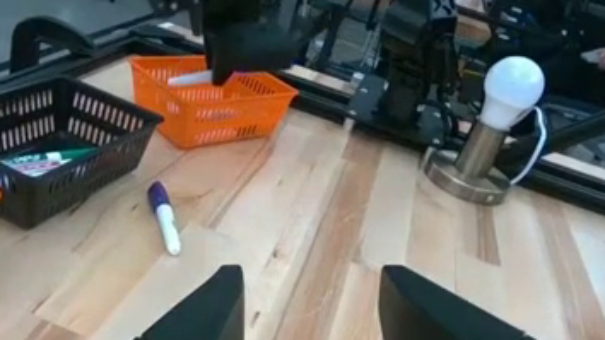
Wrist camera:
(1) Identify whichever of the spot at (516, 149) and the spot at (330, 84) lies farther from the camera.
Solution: The spot at (330, 84).
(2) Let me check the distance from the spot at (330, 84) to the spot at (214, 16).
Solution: About 364 millimeters.
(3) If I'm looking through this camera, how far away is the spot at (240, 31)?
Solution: About 481 millimeters.
